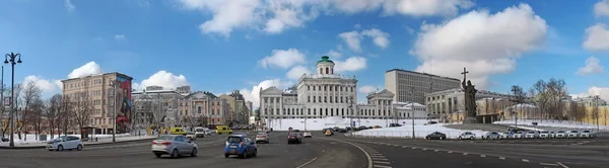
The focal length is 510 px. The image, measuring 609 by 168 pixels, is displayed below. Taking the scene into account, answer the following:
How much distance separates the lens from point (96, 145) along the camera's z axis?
53375 mm

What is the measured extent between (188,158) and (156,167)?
712 centimetres

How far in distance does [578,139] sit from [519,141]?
11.2 m

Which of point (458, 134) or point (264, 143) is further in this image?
point (458, 134)

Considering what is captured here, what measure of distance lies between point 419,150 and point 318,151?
726cm

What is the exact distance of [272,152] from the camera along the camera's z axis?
116 ft

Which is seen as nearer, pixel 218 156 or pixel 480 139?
pixel 218 156

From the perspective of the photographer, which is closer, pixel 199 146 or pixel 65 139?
pixel 65 139

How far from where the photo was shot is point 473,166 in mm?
20922

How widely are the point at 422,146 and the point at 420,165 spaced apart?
23569mm

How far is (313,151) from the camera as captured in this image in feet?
120

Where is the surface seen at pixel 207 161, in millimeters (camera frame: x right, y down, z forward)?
(-4804, 3848, 25266)

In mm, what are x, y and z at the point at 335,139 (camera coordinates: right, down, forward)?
(4360, 7792, 71812)

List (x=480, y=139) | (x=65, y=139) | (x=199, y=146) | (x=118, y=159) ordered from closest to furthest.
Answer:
(x=118, y=159)
(x=65, y=139)
(x=199, y=146)
(x=480, y=139)

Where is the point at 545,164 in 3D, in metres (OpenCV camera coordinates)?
(10.27, 3.44, 21.72)

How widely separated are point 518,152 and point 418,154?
21.7 feet

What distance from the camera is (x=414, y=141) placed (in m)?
62.0

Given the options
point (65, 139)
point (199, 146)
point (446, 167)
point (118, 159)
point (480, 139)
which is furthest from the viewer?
point (480, 139)

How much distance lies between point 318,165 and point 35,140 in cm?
6091

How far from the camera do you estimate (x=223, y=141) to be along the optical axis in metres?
65.0

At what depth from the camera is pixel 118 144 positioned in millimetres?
55719

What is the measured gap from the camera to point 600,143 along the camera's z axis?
152ft

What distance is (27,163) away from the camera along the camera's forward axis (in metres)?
22.1
